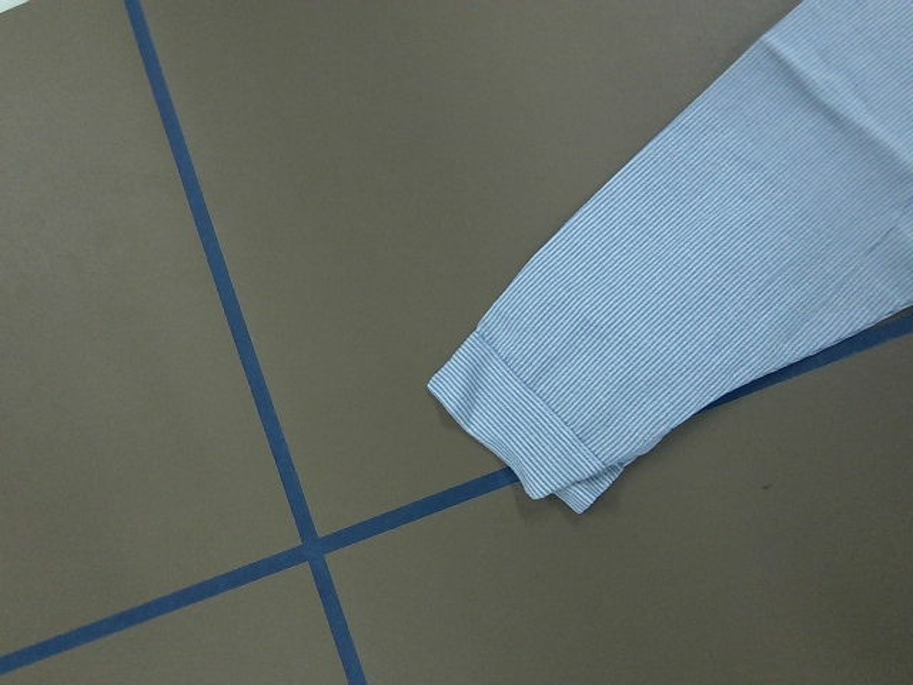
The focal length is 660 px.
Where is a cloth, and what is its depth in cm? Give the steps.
Location: (749, 241)
Endpoints: (634, 159), (816, 350)
Size in the image = √((816 - 634)² + (350 - 159)²) = 264 px
Actual size ≈ 15.0 cm
Depth = focal length · actual size / size in the image = 660 · 15.0 / 264 = 37.5 cm
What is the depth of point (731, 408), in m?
0.377
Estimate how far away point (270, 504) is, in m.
0.392
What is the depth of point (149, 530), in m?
0.397
